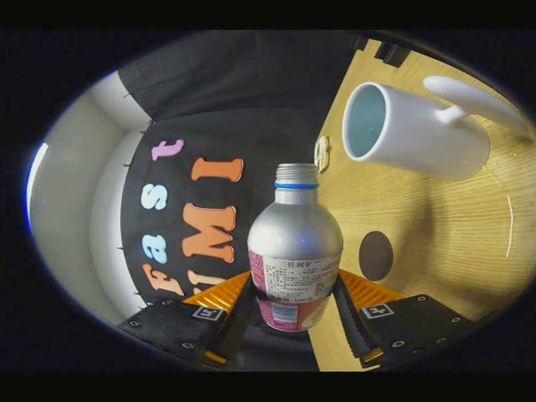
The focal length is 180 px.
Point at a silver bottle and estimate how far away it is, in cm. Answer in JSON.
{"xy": [294, 245], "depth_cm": 9.8}
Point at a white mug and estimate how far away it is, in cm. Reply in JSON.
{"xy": [417, 137], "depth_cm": 7.9}
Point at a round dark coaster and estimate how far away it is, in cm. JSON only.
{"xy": [376, 255], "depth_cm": 24.0}
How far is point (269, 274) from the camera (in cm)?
10.5
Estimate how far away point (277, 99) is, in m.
0.77
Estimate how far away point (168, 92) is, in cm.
62.3
